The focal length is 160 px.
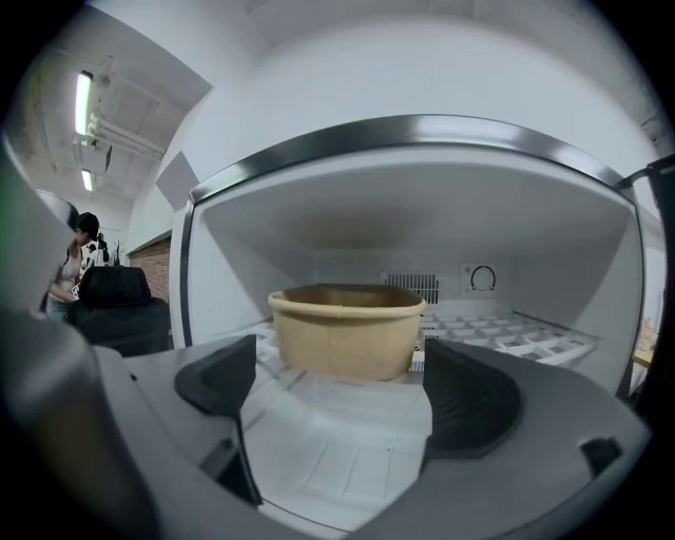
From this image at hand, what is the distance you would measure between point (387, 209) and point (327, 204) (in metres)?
0.039

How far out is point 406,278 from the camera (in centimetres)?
24.4

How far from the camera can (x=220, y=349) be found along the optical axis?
56 millimetres

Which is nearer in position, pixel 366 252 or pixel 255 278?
pixel 255 278

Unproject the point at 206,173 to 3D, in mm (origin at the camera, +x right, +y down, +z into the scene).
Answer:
(-552, -387, 495)

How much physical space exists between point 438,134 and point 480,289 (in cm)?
25.6

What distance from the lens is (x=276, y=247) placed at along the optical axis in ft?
0.638

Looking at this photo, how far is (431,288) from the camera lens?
23.0cm

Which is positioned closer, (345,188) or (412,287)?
(345,188)

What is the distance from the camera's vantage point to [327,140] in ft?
0.215

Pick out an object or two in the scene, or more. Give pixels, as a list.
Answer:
- round tan paper container (345, 332)

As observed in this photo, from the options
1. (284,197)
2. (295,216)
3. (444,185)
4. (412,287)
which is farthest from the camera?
(412,287)

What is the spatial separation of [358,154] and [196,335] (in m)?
0.173

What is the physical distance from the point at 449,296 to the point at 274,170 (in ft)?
0.900

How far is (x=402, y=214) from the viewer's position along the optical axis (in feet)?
0.337

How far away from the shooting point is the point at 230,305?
0.441ft

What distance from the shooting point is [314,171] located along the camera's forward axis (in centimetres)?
6.9

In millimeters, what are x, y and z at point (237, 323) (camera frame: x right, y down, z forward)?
(-103, 59, 142)
